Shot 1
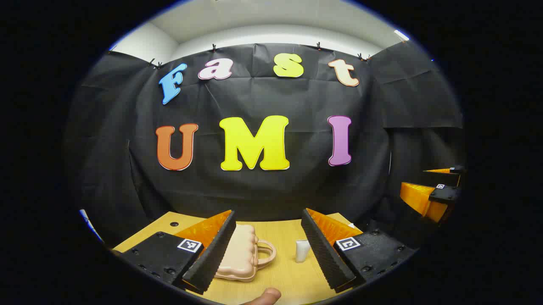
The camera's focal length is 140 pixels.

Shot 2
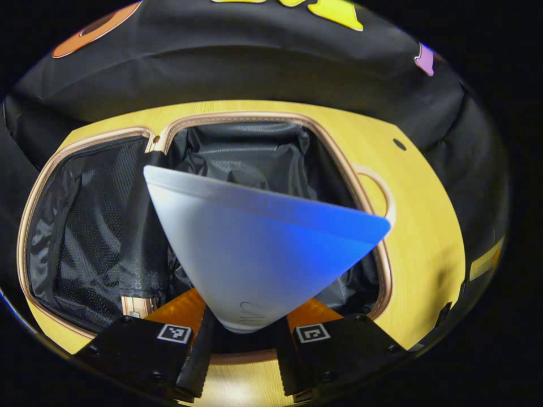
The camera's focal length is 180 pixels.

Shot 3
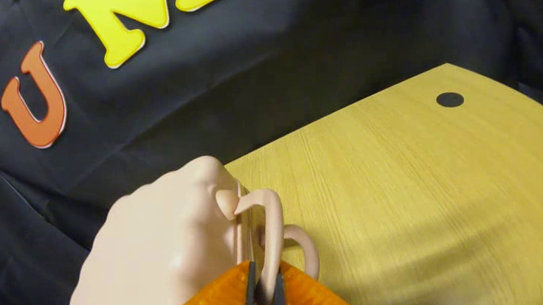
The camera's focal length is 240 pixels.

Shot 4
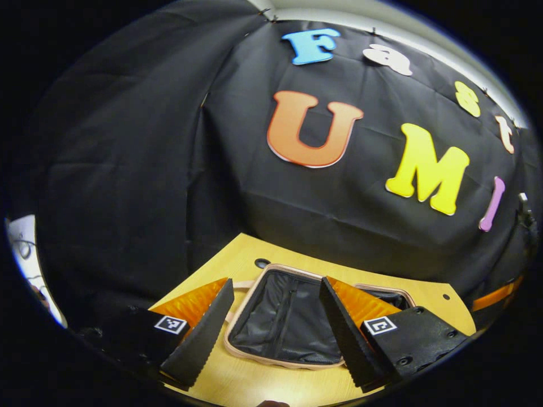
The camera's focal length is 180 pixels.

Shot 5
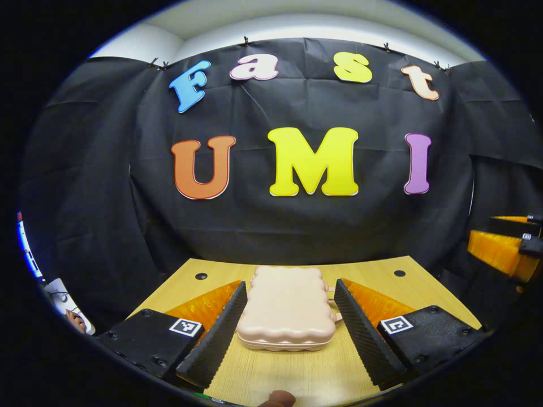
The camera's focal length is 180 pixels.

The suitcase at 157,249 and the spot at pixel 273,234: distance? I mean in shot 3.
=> 78 mm or so.
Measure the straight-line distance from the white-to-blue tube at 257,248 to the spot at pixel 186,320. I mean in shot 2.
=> About 77 mm.
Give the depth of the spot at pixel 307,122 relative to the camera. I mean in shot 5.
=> The depth is 617 mm.
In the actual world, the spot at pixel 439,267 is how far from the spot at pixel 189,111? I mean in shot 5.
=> Straight line: 1575 mm.
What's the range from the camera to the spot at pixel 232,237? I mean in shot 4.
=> Around 700 mm.
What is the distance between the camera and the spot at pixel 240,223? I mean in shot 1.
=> It's 620 mm away.
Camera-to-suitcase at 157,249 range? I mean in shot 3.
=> It's roughly 127 mm from the lens.
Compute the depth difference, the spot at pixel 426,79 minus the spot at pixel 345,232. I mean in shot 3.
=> Around 153 mm, I think.
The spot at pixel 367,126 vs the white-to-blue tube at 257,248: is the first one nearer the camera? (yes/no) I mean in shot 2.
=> no
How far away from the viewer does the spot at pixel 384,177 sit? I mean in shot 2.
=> The spot at pixel 384,177 sits about 314 mm away.
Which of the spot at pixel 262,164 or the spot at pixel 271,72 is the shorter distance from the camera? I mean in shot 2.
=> The spot at pixel 262,164, by the look of it.
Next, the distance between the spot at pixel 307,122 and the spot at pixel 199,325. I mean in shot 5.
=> About 718 mm, straight-line.
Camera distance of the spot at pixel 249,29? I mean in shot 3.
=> Close to 348 mm.
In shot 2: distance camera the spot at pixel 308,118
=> Around 240 mm.
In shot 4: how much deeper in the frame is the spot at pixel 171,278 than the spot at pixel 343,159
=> Looks like 106 mm.
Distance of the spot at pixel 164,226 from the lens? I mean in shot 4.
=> It's roughly 589 mm from the lens.
